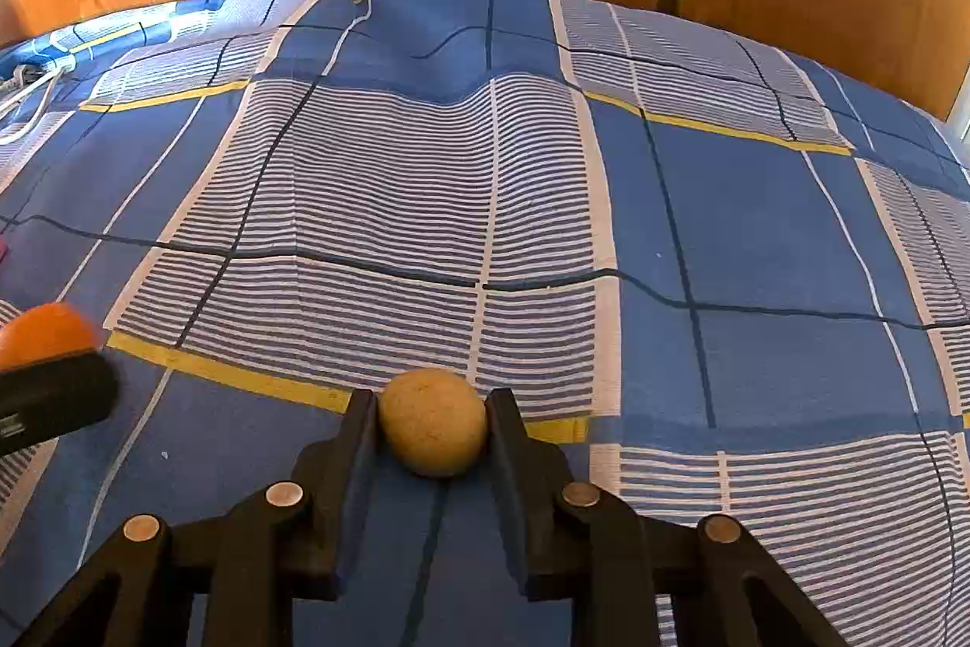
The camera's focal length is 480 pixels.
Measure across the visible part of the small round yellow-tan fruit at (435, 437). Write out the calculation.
Real size ≈ 2.8 cm
Edge pixels: (427, 367), (441, 479)
Apparent size = √((441 - 427)² + (479 - 367)²) = 113 px
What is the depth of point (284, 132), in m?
0.211
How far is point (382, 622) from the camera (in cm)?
8.9
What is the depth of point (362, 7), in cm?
28.7
